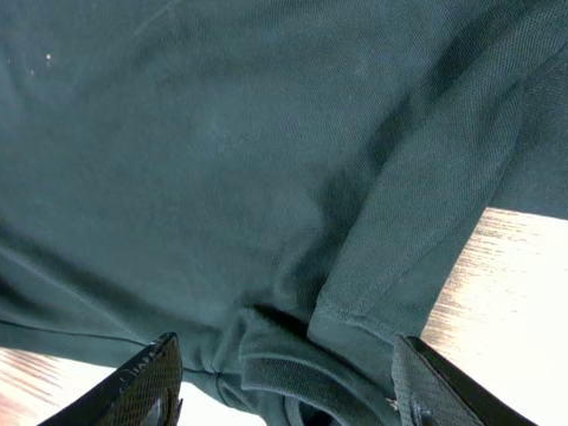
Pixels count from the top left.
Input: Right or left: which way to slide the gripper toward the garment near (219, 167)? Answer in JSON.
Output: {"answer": "left"}
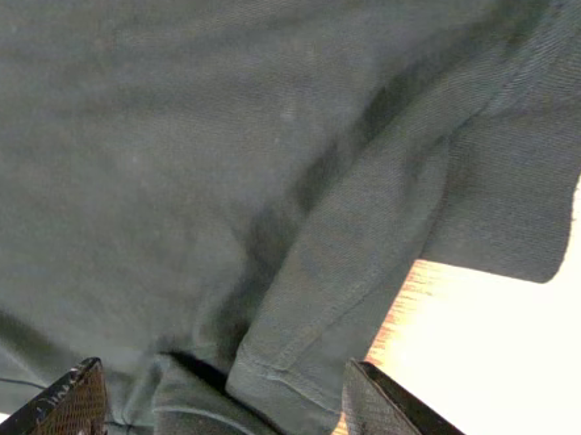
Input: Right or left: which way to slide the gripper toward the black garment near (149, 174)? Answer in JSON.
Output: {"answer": "left"}
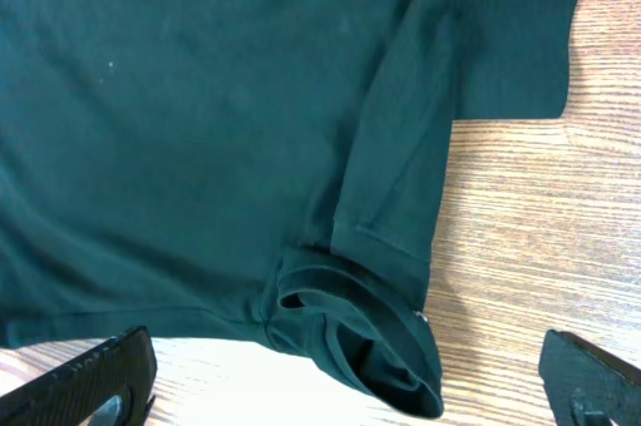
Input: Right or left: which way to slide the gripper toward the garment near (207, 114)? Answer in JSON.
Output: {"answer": "left"}
